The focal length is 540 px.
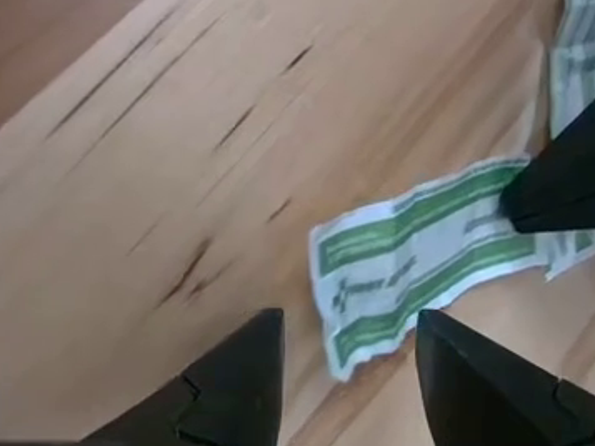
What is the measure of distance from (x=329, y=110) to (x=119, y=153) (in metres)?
0.037

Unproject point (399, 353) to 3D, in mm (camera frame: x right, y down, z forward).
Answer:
(24, 31, 125)

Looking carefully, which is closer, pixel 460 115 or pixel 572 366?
pixel 460 115

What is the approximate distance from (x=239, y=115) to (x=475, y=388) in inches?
2.09

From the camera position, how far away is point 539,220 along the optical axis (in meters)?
0.141

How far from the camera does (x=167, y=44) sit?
7.5 cm

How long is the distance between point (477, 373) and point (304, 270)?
3.8cm

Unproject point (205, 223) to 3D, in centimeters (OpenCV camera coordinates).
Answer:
(-1.5, 0.0, 8.7)

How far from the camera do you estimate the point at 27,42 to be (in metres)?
0.066

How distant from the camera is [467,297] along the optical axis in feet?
0.456

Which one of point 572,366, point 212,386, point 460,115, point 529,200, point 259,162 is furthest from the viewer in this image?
point 572,366

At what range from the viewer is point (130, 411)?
6.3 centimetres

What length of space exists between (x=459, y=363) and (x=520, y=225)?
7.5 centimetres

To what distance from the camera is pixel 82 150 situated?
0.239 ft

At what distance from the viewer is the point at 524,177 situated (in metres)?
0.136

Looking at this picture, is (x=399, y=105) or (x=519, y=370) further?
(x=399, y=105)

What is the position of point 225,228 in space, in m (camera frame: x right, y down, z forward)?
(-0.012, 0.001, 0.089)

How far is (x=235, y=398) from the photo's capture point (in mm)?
66

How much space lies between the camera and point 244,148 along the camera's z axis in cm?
8.7

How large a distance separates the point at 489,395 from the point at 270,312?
0.041m

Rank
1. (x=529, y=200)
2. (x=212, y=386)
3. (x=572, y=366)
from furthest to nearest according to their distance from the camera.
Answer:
(x=572, y=366) > (x=529, y=200) > (x=212, y=386)

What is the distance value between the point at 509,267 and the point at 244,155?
3.61 inches

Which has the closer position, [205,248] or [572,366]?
[205,248]
